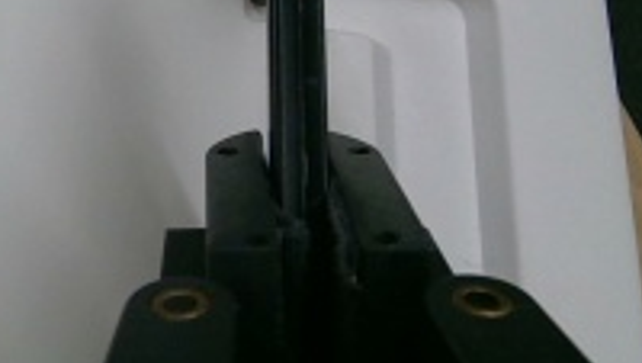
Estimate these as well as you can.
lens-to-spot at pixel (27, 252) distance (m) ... 0.15
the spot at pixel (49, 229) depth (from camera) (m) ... 0.16
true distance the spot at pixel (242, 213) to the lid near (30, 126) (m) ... 0.09
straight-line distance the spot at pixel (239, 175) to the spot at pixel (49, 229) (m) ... 0.08
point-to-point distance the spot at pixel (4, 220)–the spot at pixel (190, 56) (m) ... 0.06
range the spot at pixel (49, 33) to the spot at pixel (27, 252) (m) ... 0.05
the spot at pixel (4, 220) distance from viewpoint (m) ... 0.15
